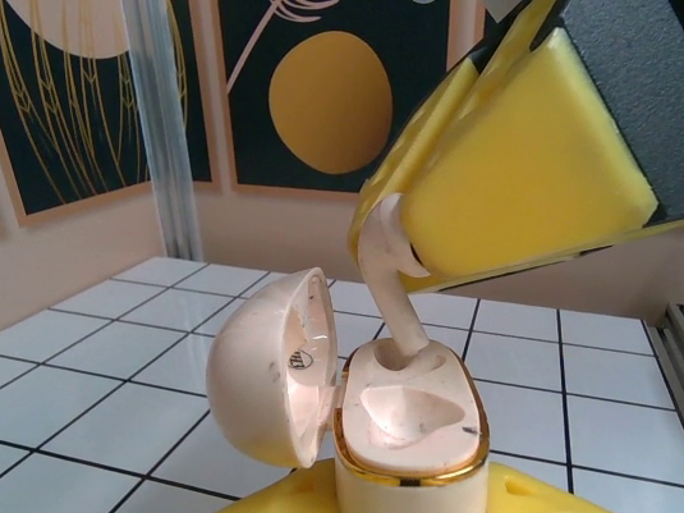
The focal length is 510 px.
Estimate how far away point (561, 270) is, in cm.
68.8
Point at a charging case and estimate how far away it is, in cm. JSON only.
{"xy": [405, 493], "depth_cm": 6.1}
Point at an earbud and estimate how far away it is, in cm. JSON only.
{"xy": [394, 274], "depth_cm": 9.2}
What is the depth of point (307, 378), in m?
0.088
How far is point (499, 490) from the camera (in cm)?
7.6
